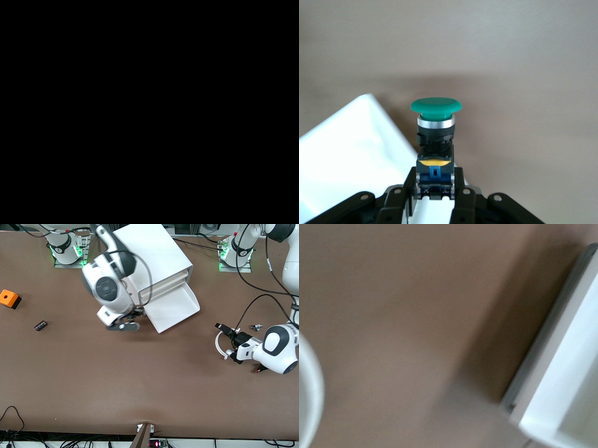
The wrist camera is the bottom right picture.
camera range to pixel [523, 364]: 44 cm
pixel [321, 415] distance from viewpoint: 23 cm
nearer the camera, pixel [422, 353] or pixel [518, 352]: Pixel [422, 353]
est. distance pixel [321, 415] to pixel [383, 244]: 13 cm
